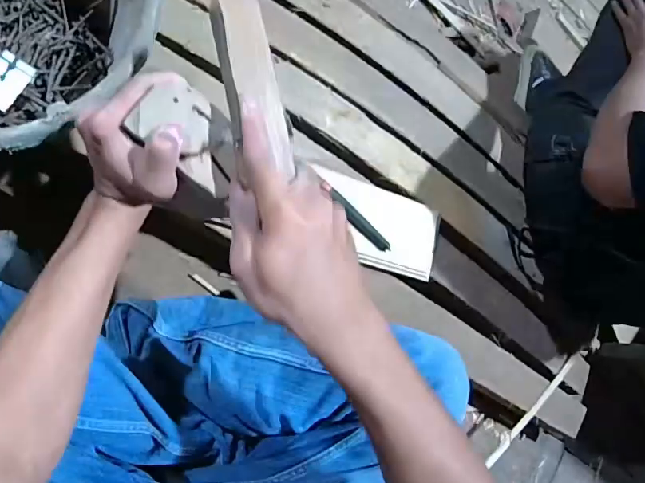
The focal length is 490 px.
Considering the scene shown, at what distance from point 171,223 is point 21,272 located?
0.812 feet

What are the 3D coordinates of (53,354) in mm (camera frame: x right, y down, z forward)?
(-173, 77, 281)

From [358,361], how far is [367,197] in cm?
39.0

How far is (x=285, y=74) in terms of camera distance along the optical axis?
0.661m

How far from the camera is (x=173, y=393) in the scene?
50.6 centimetres

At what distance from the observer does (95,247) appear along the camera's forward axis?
31.4 cm

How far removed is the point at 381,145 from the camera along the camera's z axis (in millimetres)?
719

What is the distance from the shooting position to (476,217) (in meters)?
0.799

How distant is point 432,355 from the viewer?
481mm

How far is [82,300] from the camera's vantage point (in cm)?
30.2

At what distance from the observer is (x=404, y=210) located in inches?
27.49

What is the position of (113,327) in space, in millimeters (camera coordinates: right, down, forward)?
(-219, 93, 483)

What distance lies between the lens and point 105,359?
0.418 metres

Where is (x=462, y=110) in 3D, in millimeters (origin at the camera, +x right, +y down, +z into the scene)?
(248, -217, 798)
